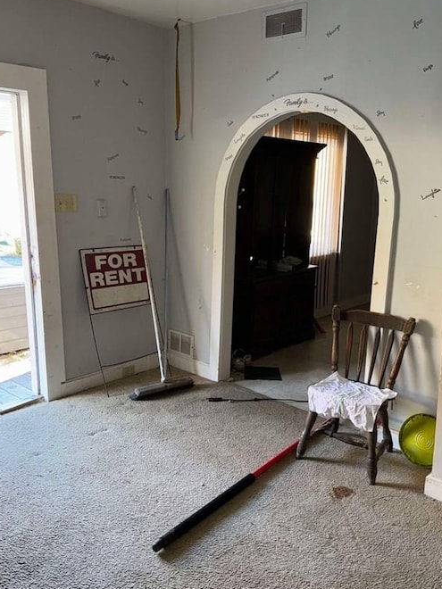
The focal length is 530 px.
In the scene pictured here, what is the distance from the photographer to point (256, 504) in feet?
8.04

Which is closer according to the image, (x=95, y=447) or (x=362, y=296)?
(x=95, y=447)

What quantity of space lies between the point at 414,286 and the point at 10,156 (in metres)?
3.86

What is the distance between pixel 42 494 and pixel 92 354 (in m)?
1.37

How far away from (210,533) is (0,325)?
122 inches

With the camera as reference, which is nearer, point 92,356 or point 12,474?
point 12,474

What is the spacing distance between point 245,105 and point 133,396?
2096mm

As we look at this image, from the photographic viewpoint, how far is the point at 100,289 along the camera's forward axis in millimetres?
3724

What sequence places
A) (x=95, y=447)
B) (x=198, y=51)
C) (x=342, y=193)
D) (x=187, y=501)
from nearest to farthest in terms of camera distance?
(x=187, y=501) → (x=95, y=447) → (x=198, y=51) → (x=342, y=193)

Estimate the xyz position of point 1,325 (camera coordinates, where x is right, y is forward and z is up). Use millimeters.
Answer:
(-1905, 4600, -268)

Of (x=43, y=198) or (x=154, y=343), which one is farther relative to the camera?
(x=154, y=343)

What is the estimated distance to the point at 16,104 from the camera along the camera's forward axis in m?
3.21

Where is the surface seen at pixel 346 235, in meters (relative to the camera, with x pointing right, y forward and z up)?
(1.45, 6.01, 0.68)

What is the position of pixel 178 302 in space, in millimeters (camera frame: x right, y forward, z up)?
(-339, 4168, -67)

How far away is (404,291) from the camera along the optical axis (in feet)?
9.57

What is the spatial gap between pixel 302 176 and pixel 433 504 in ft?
10.5

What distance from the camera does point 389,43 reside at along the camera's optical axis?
2813 mm

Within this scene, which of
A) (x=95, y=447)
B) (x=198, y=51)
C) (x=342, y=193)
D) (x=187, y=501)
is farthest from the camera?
(x=342, y=193)

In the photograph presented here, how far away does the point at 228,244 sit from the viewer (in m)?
3.78

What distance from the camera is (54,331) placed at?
11.6 ft

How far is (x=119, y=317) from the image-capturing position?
3905 mm

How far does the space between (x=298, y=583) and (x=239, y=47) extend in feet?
10.2

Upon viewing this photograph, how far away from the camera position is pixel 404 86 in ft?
9.14
